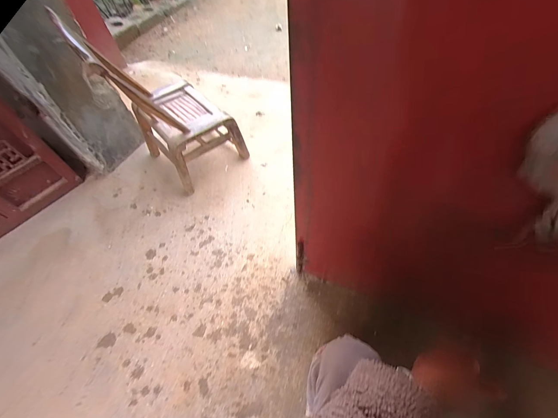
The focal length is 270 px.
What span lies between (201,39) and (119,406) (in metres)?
2.58

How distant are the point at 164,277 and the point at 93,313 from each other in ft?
0.91

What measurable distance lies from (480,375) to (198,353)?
0.83m

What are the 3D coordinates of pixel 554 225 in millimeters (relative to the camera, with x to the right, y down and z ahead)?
(367, 22, 356)

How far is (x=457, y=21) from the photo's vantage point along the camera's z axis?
70.7cm

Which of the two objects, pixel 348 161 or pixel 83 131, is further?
pixel 83 131

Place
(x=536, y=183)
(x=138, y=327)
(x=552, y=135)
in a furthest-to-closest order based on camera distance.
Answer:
1. (x=138, y=327)
2. (x=536, y=183)
3. (x=552, y=135)

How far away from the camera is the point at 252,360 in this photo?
830 mm

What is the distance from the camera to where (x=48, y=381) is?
87.7 centimetres

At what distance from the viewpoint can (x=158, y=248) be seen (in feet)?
3.57

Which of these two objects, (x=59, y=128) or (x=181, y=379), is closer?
(x=181, y=379)

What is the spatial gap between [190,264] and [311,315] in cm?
48.0

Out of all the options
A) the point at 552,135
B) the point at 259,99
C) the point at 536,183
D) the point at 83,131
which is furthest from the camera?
the point at 259,99

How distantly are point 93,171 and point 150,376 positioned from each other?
1.00 m

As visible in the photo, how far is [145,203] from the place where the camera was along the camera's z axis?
4.051 ft

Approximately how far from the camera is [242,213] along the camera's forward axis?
114.4cm

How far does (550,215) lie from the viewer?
35.2 cm

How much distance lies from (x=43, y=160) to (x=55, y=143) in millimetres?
222

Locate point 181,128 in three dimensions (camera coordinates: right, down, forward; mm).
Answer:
(-367, -304, 1033)

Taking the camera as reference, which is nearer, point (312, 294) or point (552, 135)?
point (552, 135)

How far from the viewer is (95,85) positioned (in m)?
1.16

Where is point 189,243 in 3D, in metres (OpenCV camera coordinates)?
(-0.358, 0.140, 1.087)

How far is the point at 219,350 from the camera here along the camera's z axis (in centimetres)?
85.3
